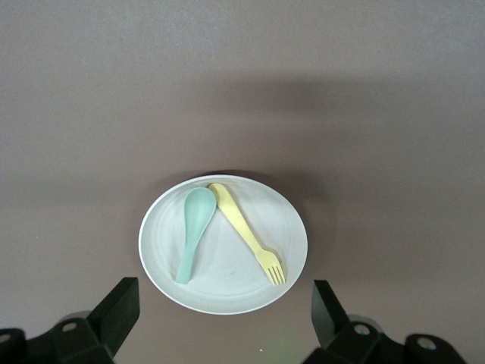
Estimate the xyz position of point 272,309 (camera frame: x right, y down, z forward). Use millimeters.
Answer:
(39, 178, 419)

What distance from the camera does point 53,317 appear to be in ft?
1.37

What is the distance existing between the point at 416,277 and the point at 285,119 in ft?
0.94

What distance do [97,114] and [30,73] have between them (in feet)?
0.23

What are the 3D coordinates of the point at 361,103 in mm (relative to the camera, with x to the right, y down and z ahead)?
(122, -86, 306)

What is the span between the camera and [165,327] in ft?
1.41

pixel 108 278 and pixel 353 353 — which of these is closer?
pixel 353 353

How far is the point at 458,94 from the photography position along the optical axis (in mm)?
304

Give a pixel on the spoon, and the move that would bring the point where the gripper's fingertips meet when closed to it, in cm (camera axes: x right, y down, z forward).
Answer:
(193,232), offset (-5.1, -0.5, 18.6)

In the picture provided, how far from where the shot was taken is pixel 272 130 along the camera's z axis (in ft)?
1.04

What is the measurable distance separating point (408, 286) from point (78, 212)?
0.44 metres

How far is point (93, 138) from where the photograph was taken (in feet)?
1.04

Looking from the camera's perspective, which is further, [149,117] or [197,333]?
[197,333]

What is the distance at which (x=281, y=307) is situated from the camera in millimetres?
418

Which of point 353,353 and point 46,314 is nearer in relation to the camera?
point 353,353

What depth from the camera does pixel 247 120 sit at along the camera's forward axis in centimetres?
31.2

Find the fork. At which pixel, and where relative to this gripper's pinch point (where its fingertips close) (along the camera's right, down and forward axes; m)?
[244, 232], offset (0.010, -0.006, 0.191)

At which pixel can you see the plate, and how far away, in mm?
(228, 282), 395 mm

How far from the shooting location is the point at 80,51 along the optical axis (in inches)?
11.12

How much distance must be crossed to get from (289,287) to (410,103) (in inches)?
10.02
